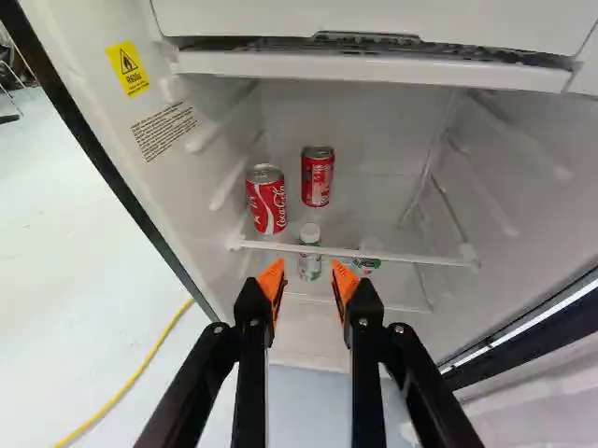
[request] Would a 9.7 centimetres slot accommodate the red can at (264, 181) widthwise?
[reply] yes
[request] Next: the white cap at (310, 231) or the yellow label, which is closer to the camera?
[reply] the yellow label
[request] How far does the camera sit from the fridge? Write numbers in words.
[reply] forty-two centimetres
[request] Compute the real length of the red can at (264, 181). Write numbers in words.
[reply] eleven centimetres
